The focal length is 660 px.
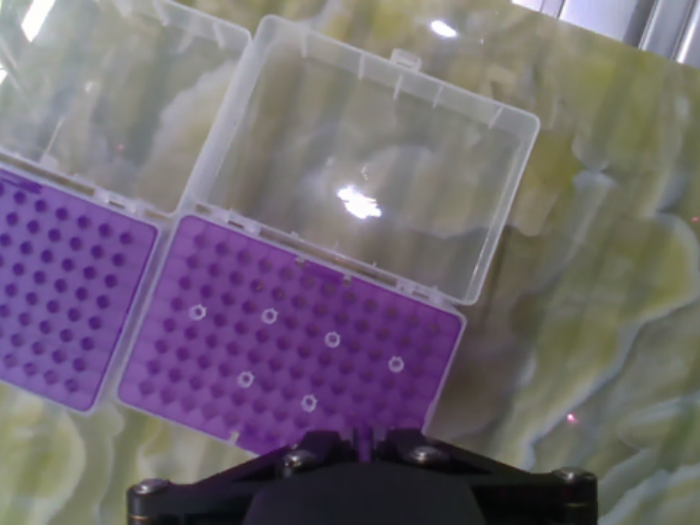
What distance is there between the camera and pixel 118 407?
0.311 meters

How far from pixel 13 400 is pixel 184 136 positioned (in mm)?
146

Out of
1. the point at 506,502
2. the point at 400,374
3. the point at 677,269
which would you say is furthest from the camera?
the point at 677,269

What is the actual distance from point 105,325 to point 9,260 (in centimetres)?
4.5

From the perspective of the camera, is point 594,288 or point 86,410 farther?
point 594,288

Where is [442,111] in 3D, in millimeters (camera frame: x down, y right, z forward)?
(-68, 42, 294)

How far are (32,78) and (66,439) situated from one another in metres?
0.166

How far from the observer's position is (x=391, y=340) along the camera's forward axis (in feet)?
0.842

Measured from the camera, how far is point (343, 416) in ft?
0.851

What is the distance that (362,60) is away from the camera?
0.965 ft

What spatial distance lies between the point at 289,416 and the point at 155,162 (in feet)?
0.431

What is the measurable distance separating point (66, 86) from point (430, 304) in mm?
192

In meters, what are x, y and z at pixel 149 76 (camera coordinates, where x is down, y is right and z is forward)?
(-0.084, -0.090, 0.301)

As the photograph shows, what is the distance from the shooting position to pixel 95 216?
262 mm

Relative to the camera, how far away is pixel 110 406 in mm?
311

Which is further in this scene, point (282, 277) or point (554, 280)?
point (554, 280)

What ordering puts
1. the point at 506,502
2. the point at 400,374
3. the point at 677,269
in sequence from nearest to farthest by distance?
1. the point at 506,502
2. the point at 400,374
3. the point at 677,269

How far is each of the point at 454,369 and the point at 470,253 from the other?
54mm

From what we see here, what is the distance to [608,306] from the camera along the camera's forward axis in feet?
0.970

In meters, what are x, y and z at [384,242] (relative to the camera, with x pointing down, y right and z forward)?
(-0.009, 0.016, 0.299)

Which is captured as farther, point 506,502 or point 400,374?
point 400,374

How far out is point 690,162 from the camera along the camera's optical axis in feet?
0.951

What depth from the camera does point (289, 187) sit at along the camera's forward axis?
0.985 ft
